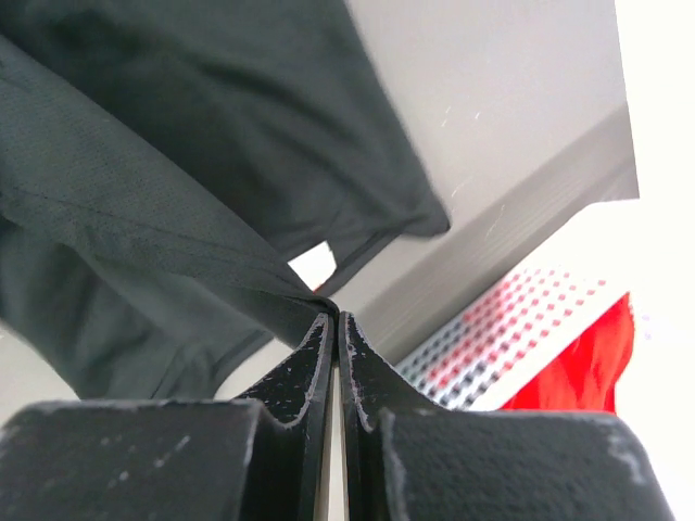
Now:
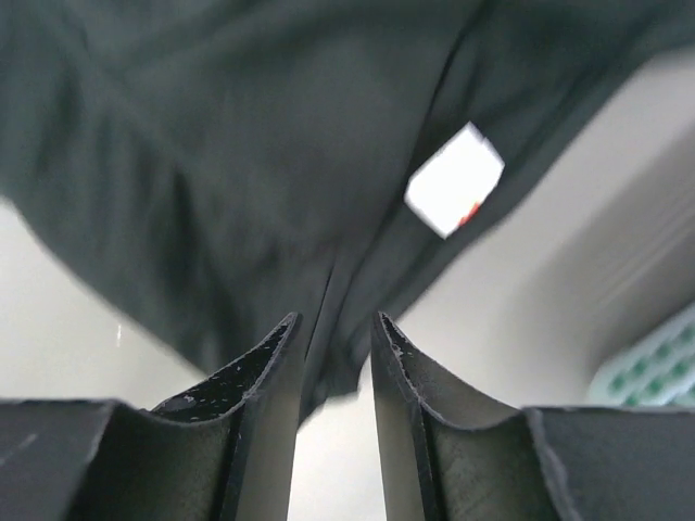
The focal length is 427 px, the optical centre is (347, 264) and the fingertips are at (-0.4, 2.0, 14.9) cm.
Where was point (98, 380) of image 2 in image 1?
out of view
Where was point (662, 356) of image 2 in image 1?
[415, 364]
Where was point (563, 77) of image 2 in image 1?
[370, 230]
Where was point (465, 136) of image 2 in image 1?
[321, 246]
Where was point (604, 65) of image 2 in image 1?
[386, 231]
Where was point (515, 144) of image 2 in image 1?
[343, 256]
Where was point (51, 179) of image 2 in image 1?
out of view
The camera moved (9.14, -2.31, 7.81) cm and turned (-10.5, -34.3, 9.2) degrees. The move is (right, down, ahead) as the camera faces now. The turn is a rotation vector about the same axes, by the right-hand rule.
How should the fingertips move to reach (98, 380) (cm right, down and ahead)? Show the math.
Same point in image 1: out of view, so can't triangulate
Estimated depth ≈ 21.8 cm
Right of the camera ≈ -12.9 cm
Down from the camera ≈ 6.0 cm
Offset = (right, down, depth) − fingertips = (-12.9, 6.0, 21.8) − (-0.4, 2.0, 14.9) = (-12.5, 4.0, 6.9) cm
Would closing now pinch that exact spot? no
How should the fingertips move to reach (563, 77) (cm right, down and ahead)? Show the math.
Same point in image 1: (370, 230)
Lens distortion: small
Without the rotation = (370, 230) rotated by (10.5, 34.3, -9.2) degrees = (664, 98)
Shift in x = 664 − 563 = 101 px
Pixels from centre = 664 − 347 = 317 px
Depth = (focal length × move right − pixels from centre × move ahead) ÷ shift = (427 × 9.14 − 317 × 7.81) ÷ 101 = (3902.78 − 2475.77) ÷ 101 = 1427.01 ÷ 101 = 14.1 cm
Right of the camera = (x − centre x) × depth ÷ focal length = (563 − 347) × 14.1 ÷ 427 = 7.1 cm
Down from the camera = (y − centre y) × depth ÷ focal length = (77 − 264) × 14.1 ÷ 427 = -6.2 cm
Offset = (right, down, depth) − fingertips = (7.1, -6.2, 14.1) − (-0.4, 2.0, 14.9) = (7.5, -8.2, -0.8) cm
Would closing now pinch that exact spot? no
